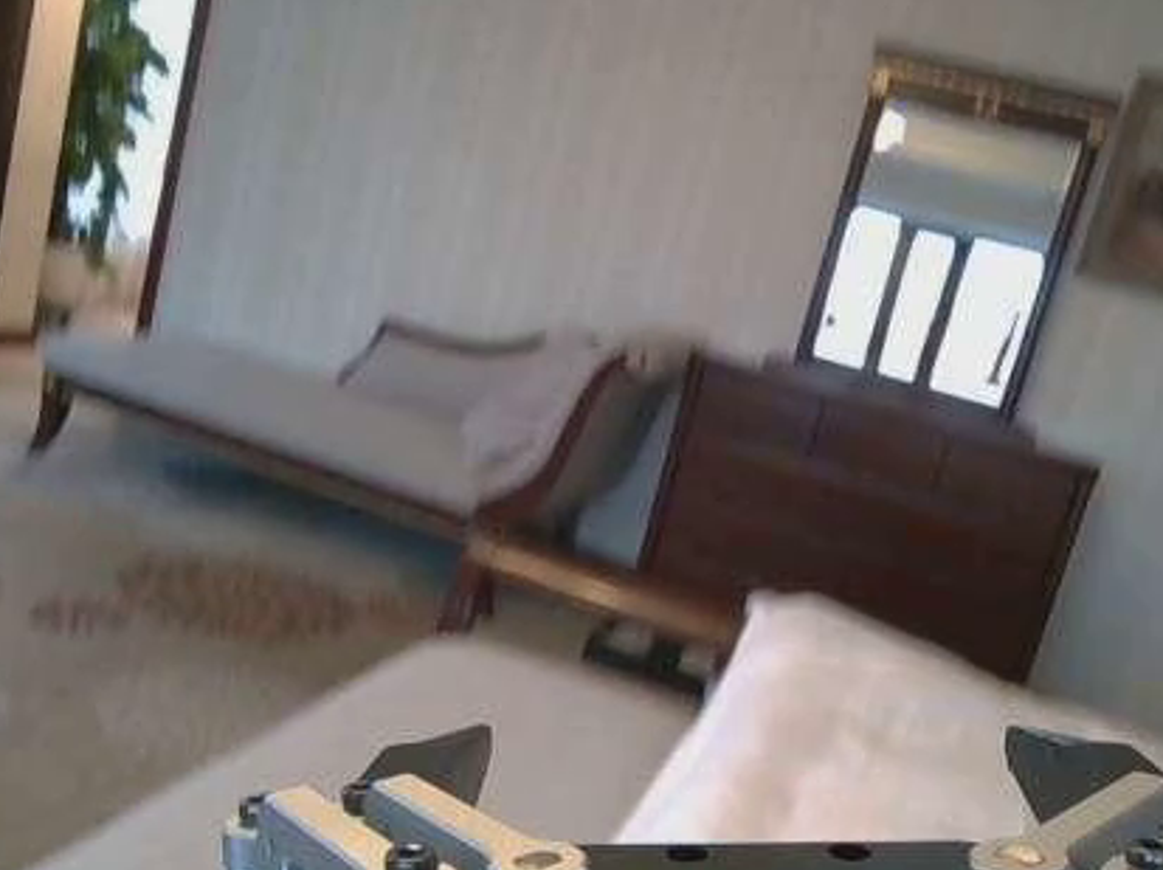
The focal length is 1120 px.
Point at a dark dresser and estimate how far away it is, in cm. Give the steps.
Pixel: (922, 513)
Edge pixels: (671, 456), (1065, 565)
Span in the image = √((1065 - 671)² + (565 - 456)²) = 409 px
Real span ≈ 113.2 cm
Depth = focal length × real span / span in the image = 1120 × 113.2 / 409 = 310.0 cm
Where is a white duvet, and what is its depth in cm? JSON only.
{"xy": [840, 730], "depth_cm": 123.9}
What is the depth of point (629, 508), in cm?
370.6
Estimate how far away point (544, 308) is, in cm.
373.6
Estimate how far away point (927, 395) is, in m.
3.450
